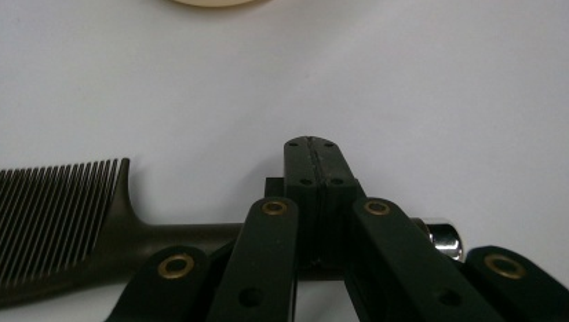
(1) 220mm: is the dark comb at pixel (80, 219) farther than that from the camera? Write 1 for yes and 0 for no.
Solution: 0
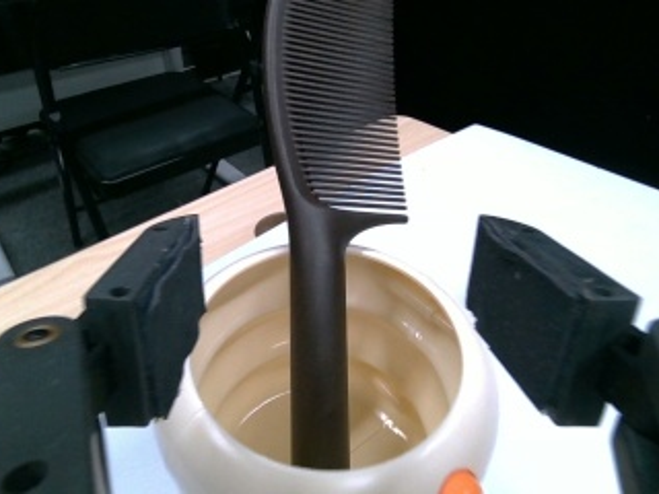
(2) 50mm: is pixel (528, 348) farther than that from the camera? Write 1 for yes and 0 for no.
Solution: 1
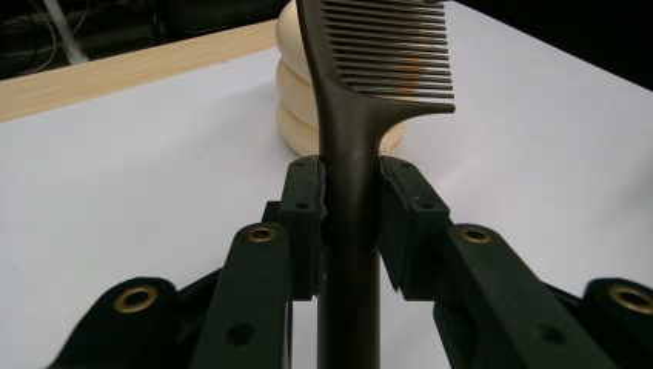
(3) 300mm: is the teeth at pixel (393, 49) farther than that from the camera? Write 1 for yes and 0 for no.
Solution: 0
